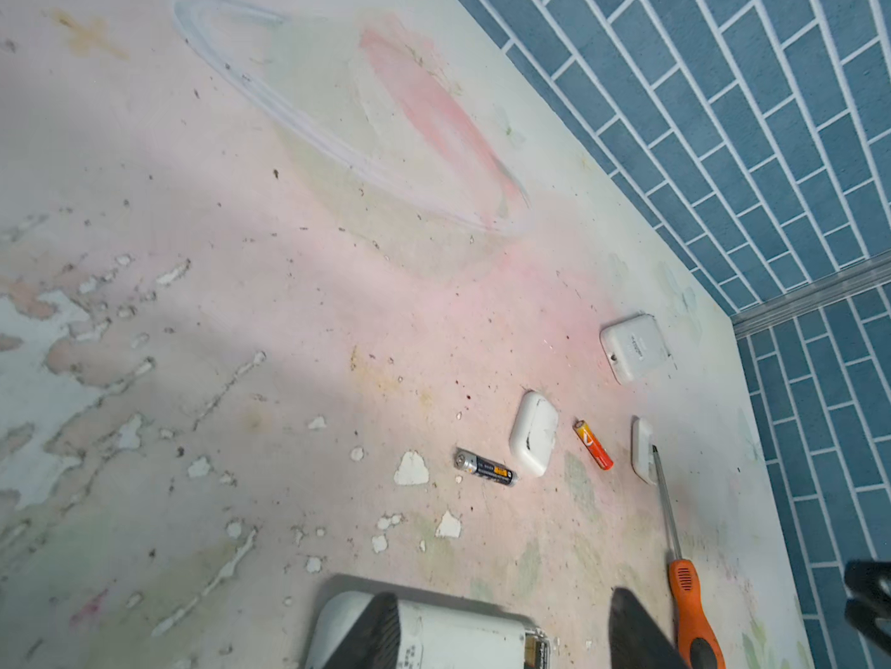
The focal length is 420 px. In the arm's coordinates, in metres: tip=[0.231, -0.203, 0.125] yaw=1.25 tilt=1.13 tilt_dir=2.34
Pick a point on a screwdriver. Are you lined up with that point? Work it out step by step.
Screwdriver: at (695, 635)
Where the gripper would land, going straight down: (284, 606)
Offset right in the picture ~ 0.307 m
Offset up in the picture ~ -0.024 m
Picture right, in the arm's axes = (cos(yaw), sin(yaw)) = (cos(1.25), sin(1.25)) = (0.315, 0.949)
Picture up, in the arm's axes = (-sin(yaw), cos(yaw)) = (-0.949, 0.315)
Move = offset right * picture right + offset up * picture up = 0.307 * (0.315, 0.949) + (-0.024) * (-0.949, 0.315) = (0.119, 0.284) m
New position = tip + move = (0.231, -0.203) + (0.119, 0.284) = (0.350, 0.081) m
Distance to move = sqrt(0.119**2 + 0.284**2) = 0.308 m
Lined up (within 0.02 m)? 0.308 >= 0.02, so no
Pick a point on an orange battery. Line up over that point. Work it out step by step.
Orange battery: at (581, 426)
Where the gripper would land, going straight down: (284, 606)
Offset right in the picture ~ 0.200 m
Offset up in the picture ~ 0.113 m
Picture right, in the arm's axes = (cos(yaw), sin(yaw)) = (cos(1.25), sin(1.25)) = (0.315, 0.949)
Picture up, in the arm's axes = (-sin(yaw), cos(yaw)) = (-0.949, 0.315)
Move = offset right * picture right + offset up * picture up = 0.200 * (0.315, 0.949) + 0.113 * (-0.949, 0.315) = (-0.044, 0.225) m
New position = tip + move = (0.231, -0.203) + (-0.044, 0.225) = (0.187, 0.022) m
Distance to move = sqrt((-0.044)**2 + 0.225**2) = 0.229 m
Already lined up (within 0.02 m)? 0.229 >= 0.02, so no
